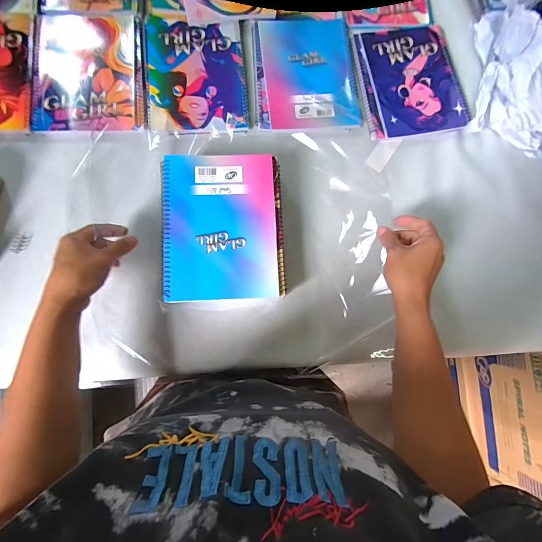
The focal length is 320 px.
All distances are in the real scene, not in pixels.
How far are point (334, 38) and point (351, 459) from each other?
0.612m

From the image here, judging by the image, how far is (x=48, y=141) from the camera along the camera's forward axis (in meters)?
0.470

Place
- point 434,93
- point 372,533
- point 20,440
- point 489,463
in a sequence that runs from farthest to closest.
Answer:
point 489,463 → point 434,93 → point 20,440 → point 372,533

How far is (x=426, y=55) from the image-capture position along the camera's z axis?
542 millimetres

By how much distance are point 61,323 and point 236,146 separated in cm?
33.9

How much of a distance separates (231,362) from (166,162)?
0.289m

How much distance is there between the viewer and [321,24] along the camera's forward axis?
53.9cm

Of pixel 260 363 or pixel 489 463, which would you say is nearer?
pixel 260 363

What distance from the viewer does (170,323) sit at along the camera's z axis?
0.447 meters

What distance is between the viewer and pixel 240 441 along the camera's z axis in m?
0.226

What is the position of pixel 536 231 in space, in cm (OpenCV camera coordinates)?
(41.8, -6.2, 49.8)

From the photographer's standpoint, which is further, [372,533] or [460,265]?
[460,265]

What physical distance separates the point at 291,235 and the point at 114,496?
1.241ft

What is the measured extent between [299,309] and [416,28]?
0.525 m

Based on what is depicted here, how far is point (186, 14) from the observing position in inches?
20.08

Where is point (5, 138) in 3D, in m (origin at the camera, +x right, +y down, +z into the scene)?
(-0.390, -0.194, 0.465)

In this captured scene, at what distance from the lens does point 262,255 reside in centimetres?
41.6

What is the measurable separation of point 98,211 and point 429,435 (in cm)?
50.3

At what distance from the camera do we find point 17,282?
0.440m

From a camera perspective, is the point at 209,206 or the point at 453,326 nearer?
the point at 209,206

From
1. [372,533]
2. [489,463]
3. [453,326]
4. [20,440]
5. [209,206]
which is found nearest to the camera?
[372,533]

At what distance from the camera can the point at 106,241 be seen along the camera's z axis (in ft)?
1.309

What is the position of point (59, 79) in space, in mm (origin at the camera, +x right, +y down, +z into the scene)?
(-318, -287, 475)
